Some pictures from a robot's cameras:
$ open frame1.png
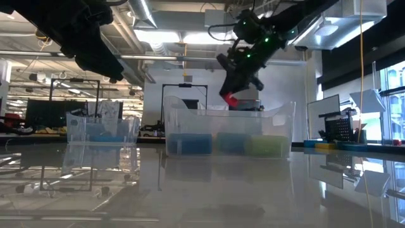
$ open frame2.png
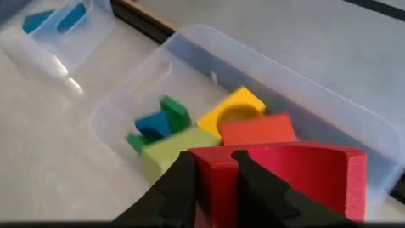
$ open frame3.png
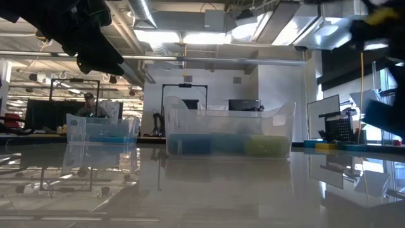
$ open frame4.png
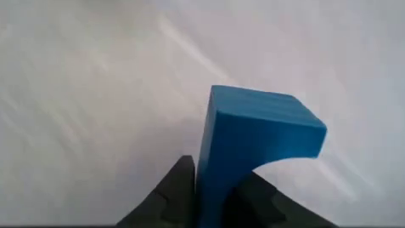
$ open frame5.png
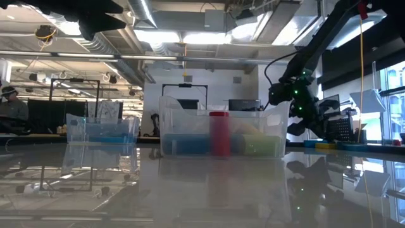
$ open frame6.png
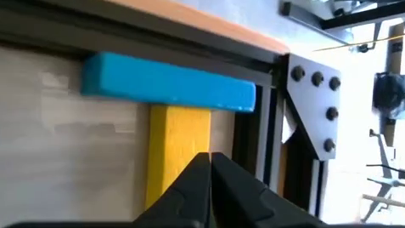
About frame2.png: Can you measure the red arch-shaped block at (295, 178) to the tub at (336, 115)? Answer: 16.6 cm
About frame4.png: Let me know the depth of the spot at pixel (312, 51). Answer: 17.1 cm
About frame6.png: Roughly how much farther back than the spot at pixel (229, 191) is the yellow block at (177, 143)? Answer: 4.9 cm
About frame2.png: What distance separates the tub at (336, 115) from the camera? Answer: 25.3 cm
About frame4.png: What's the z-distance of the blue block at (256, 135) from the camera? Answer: 7.7 cm
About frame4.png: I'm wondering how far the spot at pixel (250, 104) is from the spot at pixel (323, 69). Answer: 10.6 cm
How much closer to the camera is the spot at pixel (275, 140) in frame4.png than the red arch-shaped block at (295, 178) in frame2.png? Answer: 3.3 cm
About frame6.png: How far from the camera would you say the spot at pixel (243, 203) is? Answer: 7.0 cm
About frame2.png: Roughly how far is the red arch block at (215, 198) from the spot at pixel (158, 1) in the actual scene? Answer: 178.1 cm
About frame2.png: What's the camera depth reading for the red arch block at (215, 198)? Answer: 8.7 cm
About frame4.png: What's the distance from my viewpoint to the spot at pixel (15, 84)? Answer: 14.3 cm
